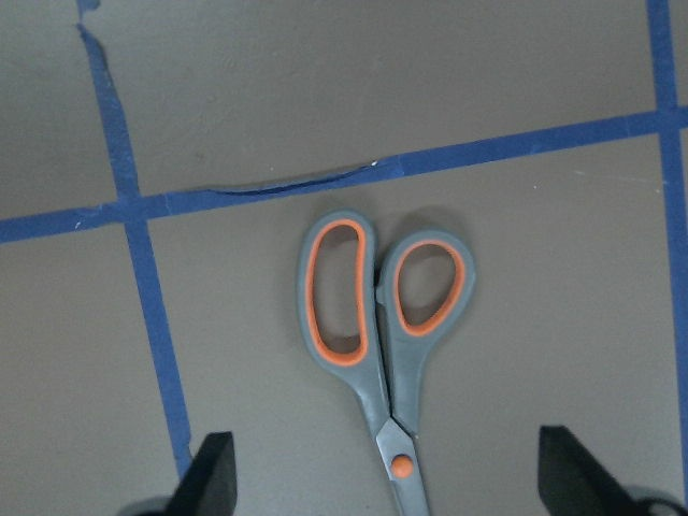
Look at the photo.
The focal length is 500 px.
end effector tip to the scissors @ <390, 418> distance - 6.5 centimetres
